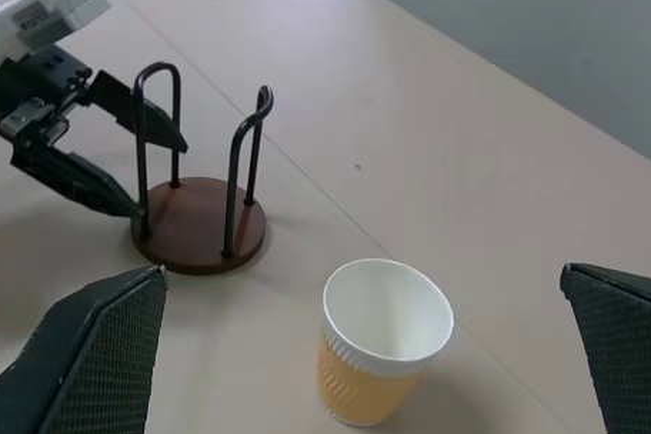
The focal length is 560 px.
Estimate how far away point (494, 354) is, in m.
0.392
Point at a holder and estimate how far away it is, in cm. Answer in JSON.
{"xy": [180, 231], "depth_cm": 42.4}
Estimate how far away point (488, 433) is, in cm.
34.5
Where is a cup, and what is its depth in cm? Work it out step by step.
Location: (390, 320)
Edge pixels: (379, 423), (392, 261)
Size in pixels = sqrt((392 - 379)^2 + (423 - 261)^2) = 163 px
Actual size ≈ 9.6 cm
Distance = focal length * actual size / size in pixels = 560 * 9.6 / 163 = 33.0 cm
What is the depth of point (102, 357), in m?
0.073
